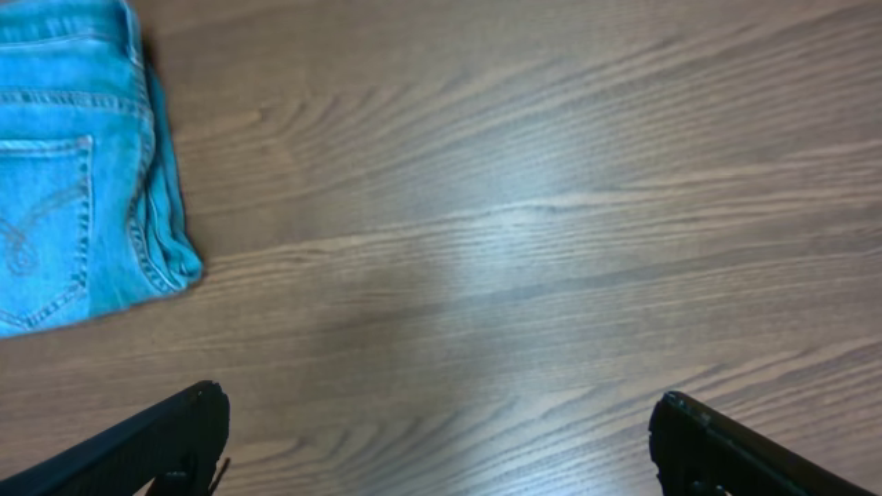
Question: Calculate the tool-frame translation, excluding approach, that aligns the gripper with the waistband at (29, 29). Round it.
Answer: Move the gripper 31 centimeters to the left and 7 centimeters up.

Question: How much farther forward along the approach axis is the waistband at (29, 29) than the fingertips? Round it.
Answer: The waistband at (29, 29) is 30 centimeters ahead.

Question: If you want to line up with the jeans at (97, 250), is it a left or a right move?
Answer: Should be left.

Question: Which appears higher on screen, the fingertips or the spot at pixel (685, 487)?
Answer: In the picture, the fingertips appear higher than the spot at pixel (685, 487).

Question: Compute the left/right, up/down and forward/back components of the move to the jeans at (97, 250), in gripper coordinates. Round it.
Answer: Measured from the fingertips in the gripper's frame, the jeans at (97, 250) lies 25 centimeters to the left, 7 centimeters down and 22 centimeters forward.

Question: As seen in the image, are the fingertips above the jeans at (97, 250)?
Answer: Nope.

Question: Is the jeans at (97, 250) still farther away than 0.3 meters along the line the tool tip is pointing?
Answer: Nope.

